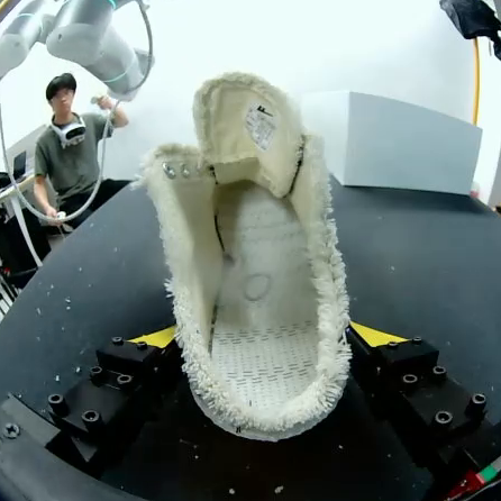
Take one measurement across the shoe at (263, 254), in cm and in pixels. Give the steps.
Actual size ≈ 7.5 cm
Edge pixels: (172, 274), (336, 239)
Size in the image = √((336 − 172)² + (274 − 239)²) = 168 px
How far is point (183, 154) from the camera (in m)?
0.137
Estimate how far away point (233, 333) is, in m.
0.111
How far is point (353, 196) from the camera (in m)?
0.303
